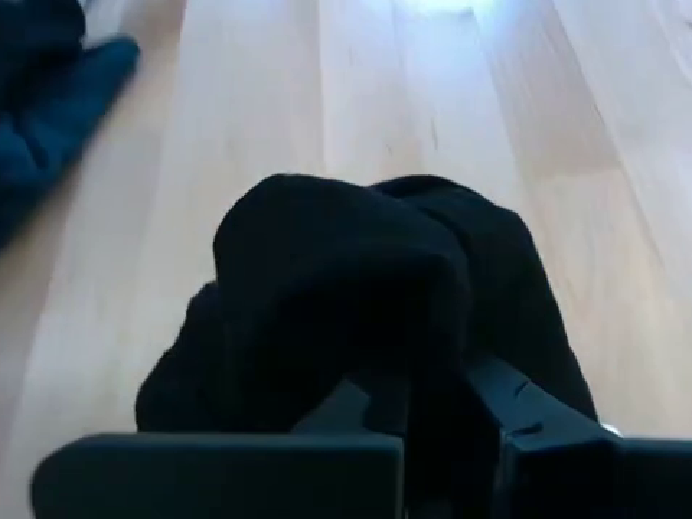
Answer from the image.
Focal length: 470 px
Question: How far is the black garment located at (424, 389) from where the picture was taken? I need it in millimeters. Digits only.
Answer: 85

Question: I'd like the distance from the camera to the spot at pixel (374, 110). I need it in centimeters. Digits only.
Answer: 25.3

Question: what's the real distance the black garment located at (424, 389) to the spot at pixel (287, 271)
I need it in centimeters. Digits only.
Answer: 3.8

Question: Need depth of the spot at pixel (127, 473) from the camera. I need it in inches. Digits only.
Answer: 1.4

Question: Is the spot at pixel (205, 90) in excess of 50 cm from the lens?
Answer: no

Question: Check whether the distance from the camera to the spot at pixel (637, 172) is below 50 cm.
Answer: yes

